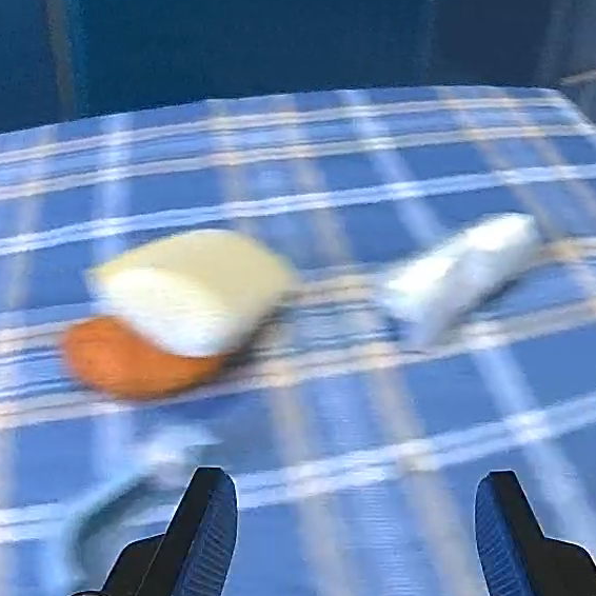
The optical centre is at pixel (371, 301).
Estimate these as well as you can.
**Tell me the x, y and z of the small blurred dark scrap as seen from the camera, in millimetres, with x right, y down, z forward.**
(-76, 57, 193)

**What is the camera-relative position of the white wrapper, in millimetres, with the axes x right, y down, z forward?**
(40, -18, 258)

